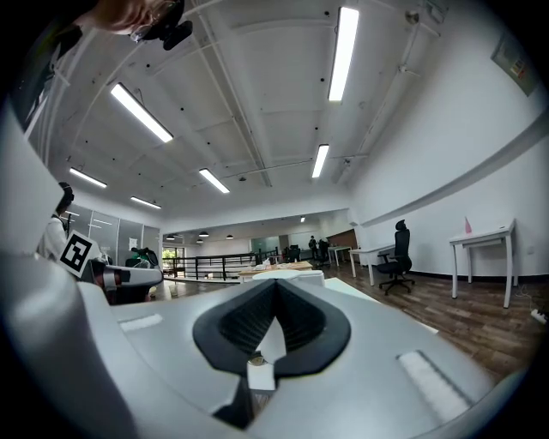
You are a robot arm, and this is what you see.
What's the range from the camera to the spot at (x=177, y=203)? Answer in a sentence. I'd say 4.71 m.
please estimate depth for the spot at (x=374, y=179)
Tell me briefly. 2.65 m or so.
Camera distance of the spot at (x=328, y=225)? Answer in a sentence. That's 5.13 m.
What's the camera depth reading for the spot at (x=371, y=279)? Answer in a sentence. The spot at (x=371, y=279) sits about 2.04 m away.
I need to know if the spot at (x=274, y=244) is closer than 10 m to the camera. True or false? true
I'm checking: the spot at (x=243, y=233) further than 9 m from the camera? True or false? false
From this vantage point, how far off is the spot at (x=304, y=221)? Answer in a sentence. The camera is 5.27 m from the spot at (x=304, y=221).
